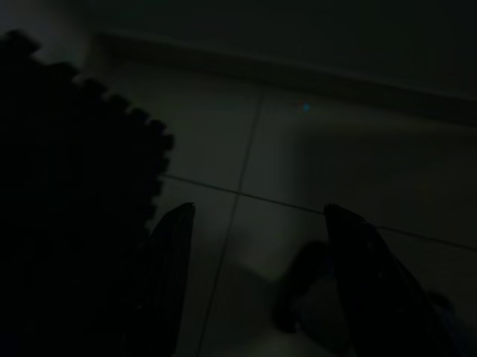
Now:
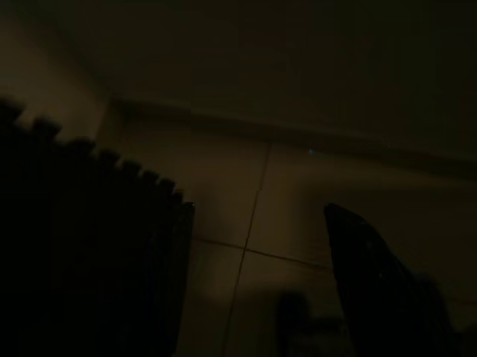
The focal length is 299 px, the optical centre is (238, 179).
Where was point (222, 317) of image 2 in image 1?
[214, 260]
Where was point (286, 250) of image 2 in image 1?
[280, 194]
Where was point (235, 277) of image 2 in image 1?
[228, 220]
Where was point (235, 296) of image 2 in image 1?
[228, 239]
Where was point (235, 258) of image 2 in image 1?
[228, 202]
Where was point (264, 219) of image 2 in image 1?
[258, 164]
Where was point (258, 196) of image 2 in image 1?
[252, 141]
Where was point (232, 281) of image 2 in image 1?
[224, 225]
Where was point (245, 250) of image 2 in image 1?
[238, 194]
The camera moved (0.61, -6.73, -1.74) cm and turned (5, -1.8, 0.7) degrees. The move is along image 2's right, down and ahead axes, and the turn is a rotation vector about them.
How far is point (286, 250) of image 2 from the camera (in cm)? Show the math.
Same point in image 1: (280, 194)
Lens distortion: small
With the camera's turn undone = (280, 194) rotated by (-5, 1.8, -0.7) degrees = (290, 220)
Parallax in y = 220 - 250 = -30 px
Pixels from centre = 220 - 179 = 41 px
Depth = (focal length * move down - pixels from centre * move ahead) / parallax = (299 * (-6.73) - 41 * (-1.74)) / (-30) = (-2012.27 - (-71.34)) / (-30) = -1940.93 / (-30) = 64.7 cm
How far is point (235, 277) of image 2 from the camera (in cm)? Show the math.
Same point in image 1: (228, 220)
Lens distortion: small
With the camera's turn undone = (228, 220) rotated by (-5, 1.8, -0.7) degrees = (238, 247)
Parallax in y = 247 - 277 = -30 px
Pixels from centre = 247 - 179 = 68 px
Depth = (focal length * move down - pixels from centre * move ahead) / parallax = (299 * (-6.73) - 68 * (-1.74)) / (-30) = (-2012.27 - (-118.32)) / (-30) = -1893.95 / (-30) = 63.1 cm
